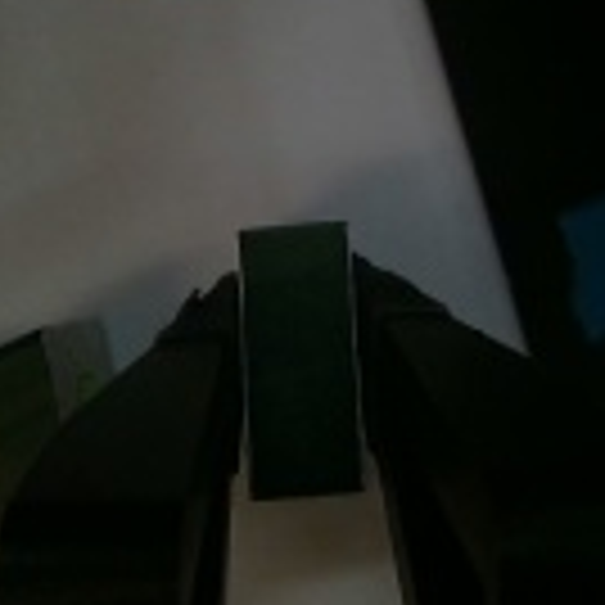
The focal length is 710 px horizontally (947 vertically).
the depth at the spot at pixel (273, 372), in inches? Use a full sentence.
Seen from the camera, the spot at pixel (273, 372) lies at a depth of 4.9 inches.

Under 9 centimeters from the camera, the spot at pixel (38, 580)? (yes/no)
Yes.

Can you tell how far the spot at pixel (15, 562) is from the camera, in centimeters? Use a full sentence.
The range from the camera to the spot at pixel (15, 562) is 7.1 centimeters.

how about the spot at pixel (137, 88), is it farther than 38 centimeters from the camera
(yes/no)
No.

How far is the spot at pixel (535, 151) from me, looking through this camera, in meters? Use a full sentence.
From the viewpoint of this photo, the spot at pixel (535, 151) is 0.166 meters away.

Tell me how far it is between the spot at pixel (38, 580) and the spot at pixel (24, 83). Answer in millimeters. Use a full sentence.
A string stretched from the spot at pixel (38, 580) to the spot at pixel (24, 83) would measure 124 millimeters.

